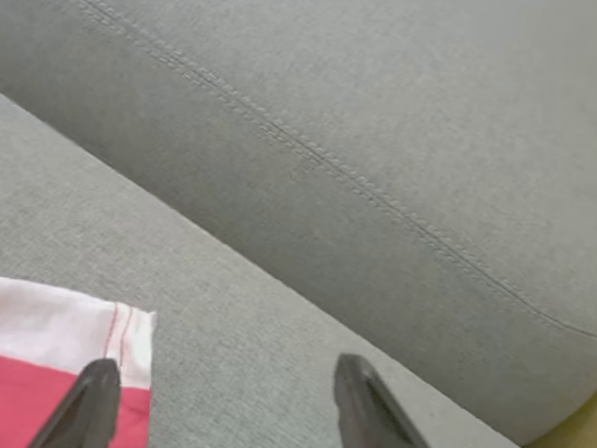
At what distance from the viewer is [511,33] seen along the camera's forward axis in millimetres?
519

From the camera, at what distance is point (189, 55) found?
1.196 feet

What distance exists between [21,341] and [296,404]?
0.10 meters

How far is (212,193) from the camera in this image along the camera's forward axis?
37.4 centimetres

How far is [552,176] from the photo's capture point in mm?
430

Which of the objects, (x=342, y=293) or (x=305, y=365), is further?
(x=342, y=293)

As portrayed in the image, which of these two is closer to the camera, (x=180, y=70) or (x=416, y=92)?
(x=180, y=70)

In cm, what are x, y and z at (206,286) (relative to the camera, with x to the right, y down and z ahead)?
(-3.8, 2.5, 21.8)

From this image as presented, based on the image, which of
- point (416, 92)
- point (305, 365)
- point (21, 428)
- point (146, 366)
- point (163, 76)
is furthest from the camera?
point (416, 92)

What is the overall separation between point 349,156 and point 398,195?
4.0 cm

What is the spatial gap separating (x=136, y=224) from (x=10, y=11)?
0.24 meters

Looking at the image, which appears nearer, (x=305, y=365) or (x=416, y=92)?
(x=305, y=365)

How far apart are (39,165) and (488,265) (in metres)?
0.28

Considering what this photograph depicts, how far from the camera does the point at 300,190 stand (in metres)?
0.37

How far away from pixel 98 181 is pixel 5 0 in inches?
8.74

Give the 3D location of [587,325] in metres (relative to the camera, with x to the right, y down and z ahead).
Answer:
(0.195, 0.070, 0.385)

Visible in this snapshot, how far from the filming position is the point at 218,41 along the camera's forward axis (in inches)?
14.60

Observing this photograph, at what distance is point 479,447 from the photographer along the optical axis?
243 mm

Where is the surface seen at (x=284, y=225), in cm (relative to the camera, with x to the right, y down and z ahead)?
(-1.0, 0.1, 37.0)

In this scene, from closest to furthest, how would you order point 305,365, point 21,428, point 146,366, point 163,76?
point 21,428 → point 146,366 → point 305,365 → point 163,76

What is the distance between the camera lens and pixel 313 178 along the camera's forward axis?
1.194ft

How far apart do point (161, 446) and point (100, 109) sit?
277 millimetres

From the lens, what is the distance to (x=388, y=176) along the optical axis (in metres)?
0.37
